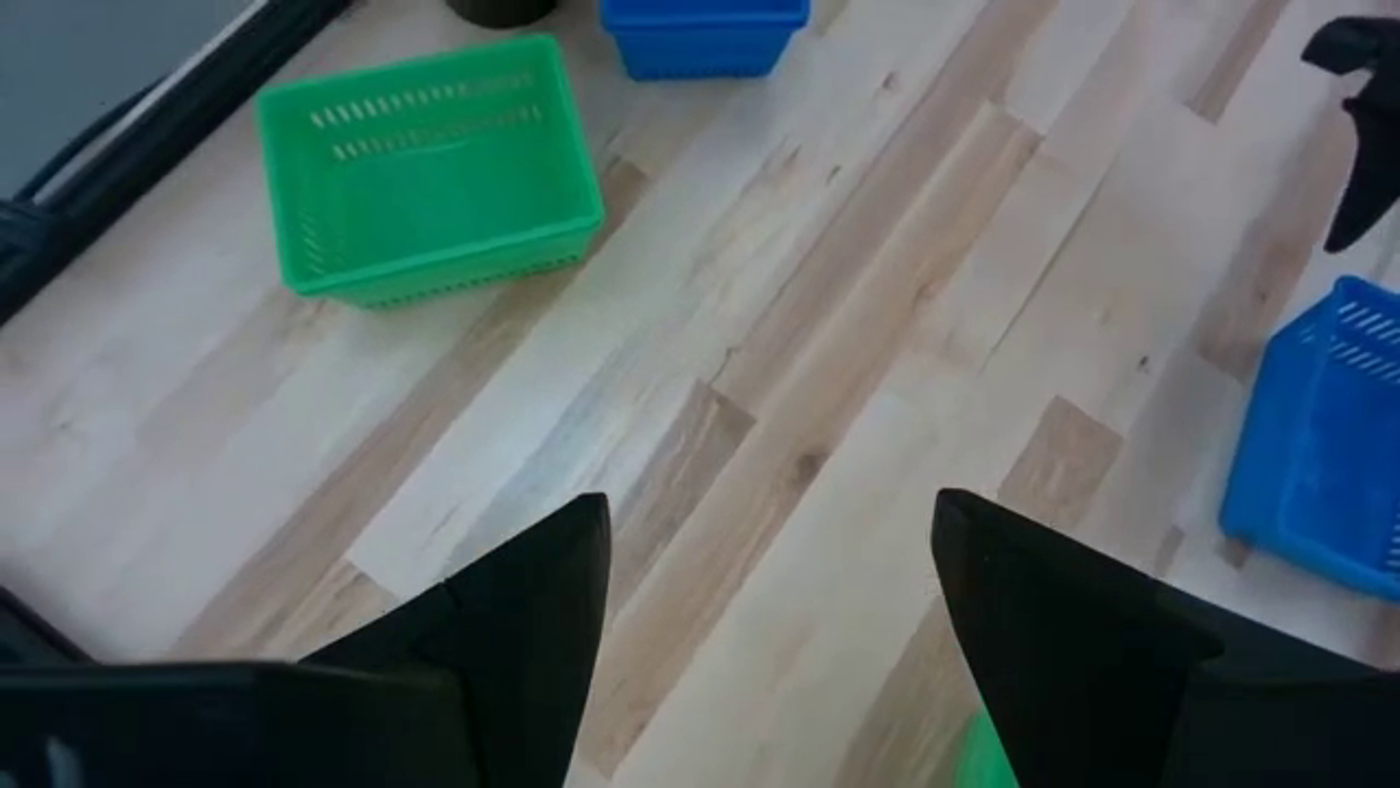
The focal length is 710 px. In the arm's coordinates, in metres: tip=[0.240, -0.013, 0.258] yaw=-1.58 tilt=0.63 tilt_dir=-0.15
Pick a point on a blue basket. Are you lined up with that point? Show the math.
Blue basket: at (1309, 504)
Where the gripper would land if lowered straight down: (677, 577)
Error right in the picture ≈ 0.364 m
Error up in the picture ≈ 0.037 m
Picture right, in the arm's axes = (cos(yaw), sin(yaw)) = (cos(-1.58), sin(-1.58)) = (-0.009, -1.000)
Picture up, in the arm's axes = (-sin(yaw), cos(yaw)) = (1.000, -0.009)
Move = error right × picture right + error up × picture up = 0.364 × (-0.009, -1.000) + 0.037 × (1.000, -0.009) = (0.034, -0.364) m
Target = tip + move = (0.240, -0.013) + (0.034, -0.364) = (0.274, -0.377) m
Length of the move = √(0.034² + (-0.364)²) = 0.366 m
Lined up (within 0.02 m)? 0.366 ≥ 0.02, so no
